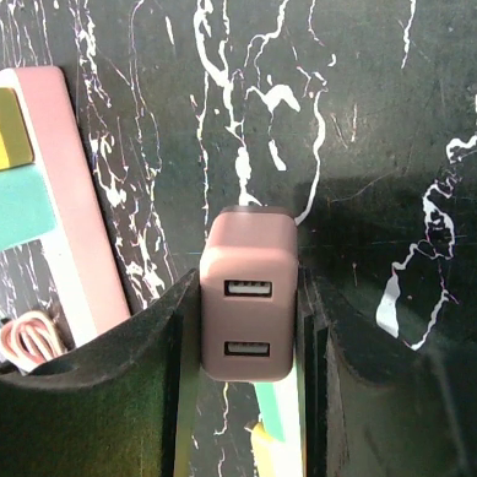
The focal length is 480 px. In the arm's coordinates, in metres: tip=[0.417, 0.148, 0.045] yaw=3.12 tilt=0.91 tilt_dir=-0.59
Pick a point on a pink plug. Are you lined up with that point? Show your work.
Pink plug: at (247, 272)
Where the gripper would land if it went straight down: (315, 244)
Offset right in the picture: about 0.015 m (measured parallel to the ground, though from here the point appears left of the landing spot)
Offset up in the picture: about 0.014 m (measured parallel to the ground, though from here the point appears below the landing spot)
Picture right, in the arm's axes = (cos(yaw), sin(yaw)) = (cos(3.12), sin(3.12)) = (-1.000, 0.022)
Picture up, in the arm's axes = (-sin(yaw), cos(yaw)) = (-0.022, -1.000)
Move = offset right * picture right + offset up * picture up = 0.015 * (-1.000, 0.022) + 0.014 * (-0.022, -1.000) = (-0.015, -0.014) m
Goal = tip + move = (0.417, 0.148) + (-0.015, -0.014) = (0.402, 0.134) m
Distance to move = sqrt((-0.015)^2 + (-0.014)^2) = 0.021 m
Lined up (within 0.02 m)? 0.021 >= 0.02, so no
